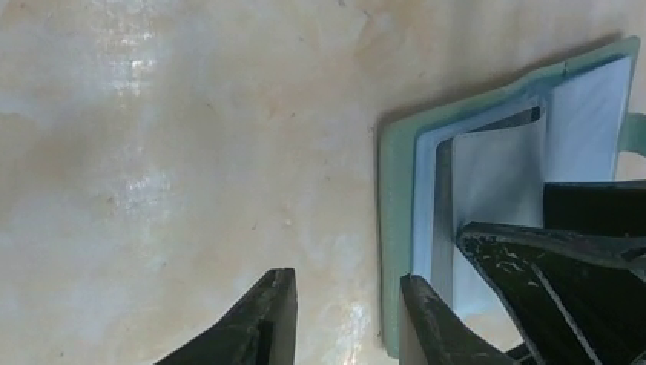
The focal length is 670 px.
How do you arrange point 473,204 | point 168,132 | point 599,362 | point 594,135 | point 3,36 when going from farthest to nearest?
point 594,135
point 473,204
point 599,362
point 168,132
point 3,36

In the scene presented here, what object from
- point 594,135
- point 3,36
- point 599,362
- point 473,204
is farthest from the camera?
point 594,135

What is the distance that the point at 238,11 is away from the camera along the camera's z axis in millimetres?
185

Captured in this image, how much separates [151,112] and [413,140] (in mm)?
97

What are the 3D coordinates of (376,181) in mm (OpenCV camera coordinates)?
(19, 0, 239)

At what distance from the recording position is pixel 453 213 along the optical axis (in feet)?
0.841

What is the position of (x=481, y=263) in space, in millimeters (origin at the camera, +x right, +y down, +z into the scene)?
(61, 31, 253)

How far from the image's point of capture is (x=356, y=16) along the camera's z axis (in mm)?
210

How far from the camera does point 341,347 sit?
25.7cm

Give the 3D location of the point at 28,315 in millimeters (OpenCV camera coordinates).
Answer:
(-77, 35, 175)

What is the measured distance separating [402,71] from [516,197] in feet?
0.257

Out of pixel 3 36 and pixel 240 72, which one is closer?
pixel 3 36

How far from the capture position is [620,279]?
8.09 inches

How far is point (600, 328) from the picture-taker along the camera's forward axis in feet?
0.710

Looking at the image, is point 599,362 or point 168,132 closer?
point 168,132

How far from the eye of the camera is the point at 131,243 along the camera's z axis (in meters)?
0.187

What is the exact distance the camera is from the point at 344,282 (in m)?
0.246

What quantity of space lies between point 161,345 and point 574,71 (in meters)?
0.201

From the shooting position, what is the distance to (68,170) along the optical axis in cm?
16.9

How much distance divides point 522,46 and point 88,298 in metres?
0.188

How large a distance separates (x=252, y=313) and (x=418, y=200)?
0.461ft

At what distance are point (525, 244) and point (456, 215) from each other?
33 mm

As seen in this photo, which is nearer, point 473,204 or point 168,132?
point 168,132
